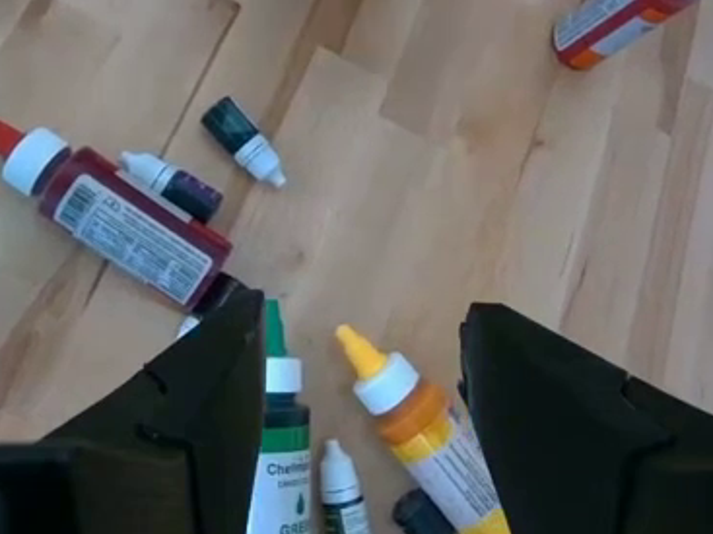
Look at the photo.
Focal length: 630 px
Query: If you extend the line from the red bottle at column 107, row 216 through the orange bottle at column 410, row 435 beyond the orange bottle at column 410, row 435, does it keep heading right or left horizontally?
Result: right
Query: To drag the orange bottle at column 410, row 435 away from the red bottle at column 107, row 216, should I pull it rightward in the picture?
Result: yes
